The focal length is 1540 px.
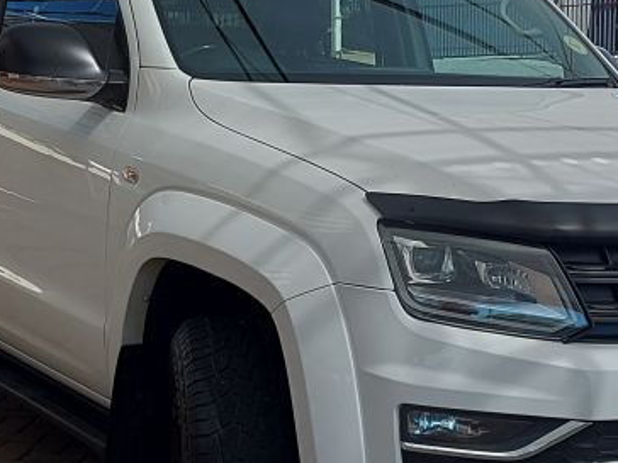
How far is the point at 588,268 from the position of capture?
3.35m

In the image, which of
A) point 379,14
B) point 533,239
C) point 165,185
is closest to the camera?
point 533,239

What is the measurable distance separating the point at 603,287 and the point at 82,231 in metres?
1.59

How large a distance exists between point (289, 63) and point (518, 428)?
1445 mm

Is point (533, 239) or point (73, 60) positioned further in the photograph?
point (73, 60)

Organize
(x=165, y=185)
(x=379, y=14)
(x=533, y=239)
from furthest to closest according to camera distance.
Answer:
(x=379, y=14), (x=165, y=185), (x=533, y=239)

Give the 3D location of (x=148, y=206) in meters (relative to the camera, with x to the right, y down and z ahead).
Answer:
(-0.41, -0.06, 3.96)

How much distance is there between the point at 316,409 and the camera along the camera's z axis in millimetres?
3381

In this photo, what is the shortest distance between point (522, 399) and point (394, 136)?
2.58ft

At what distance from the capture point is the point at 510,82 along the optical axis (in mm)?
4589

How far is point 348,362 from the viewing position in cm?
333

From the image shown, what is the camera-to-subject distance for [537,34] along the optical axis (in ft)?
16.4

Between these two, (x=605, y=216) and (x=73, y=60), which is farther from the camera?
(x=73, y=60)

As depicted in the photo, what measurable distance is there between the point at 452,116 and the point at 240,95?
56 centimetres

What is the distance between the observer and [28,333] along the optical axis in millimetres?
4727

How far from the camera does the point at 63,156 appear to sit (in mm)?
4406

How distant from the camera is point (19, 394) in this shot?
4.72m

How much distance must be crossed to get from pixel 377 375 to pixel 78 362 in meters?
1.38

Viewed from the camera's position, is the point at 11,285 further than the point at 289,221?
Yes

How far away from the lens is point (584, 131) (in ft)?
13.0

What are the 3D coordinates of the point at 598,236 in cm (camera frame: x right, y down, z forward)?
(63, 1, 333)

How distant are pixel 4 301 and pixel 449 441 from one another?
6.47ft

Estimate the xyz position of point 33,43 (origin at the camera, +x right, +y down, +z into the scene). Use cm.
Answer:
(-74, -51, 417)
